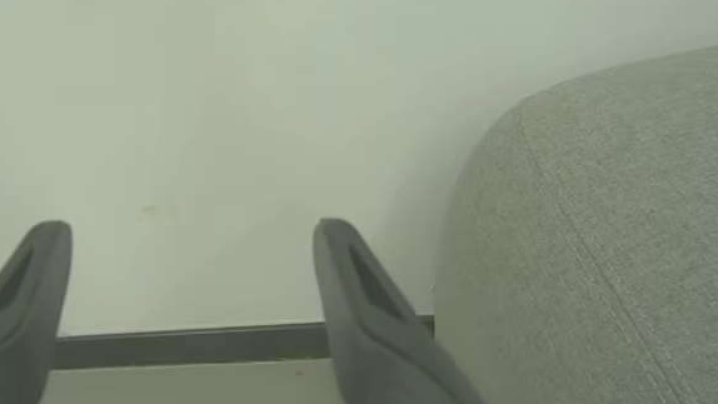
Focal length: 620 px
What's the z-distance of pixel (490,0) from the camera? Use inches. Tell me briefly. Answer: Roughly 17.3in.
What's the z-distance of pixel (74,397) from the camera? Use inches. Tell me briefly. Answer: Roughly 24.1in.
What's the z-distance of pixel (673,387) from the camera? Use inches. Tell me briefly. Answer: Roughly 8.9in.
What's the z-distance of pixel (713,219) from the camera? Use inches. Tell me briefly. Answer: Roughly 10.5in.
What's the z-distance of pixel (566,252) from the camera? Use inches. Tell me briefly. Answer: Roughly 11.6in.
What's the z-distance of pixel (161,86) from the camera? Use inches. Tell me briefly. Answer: Roughly 18.1in.
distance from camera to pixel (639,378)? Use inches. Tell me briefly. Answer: Looks like 9.3in.
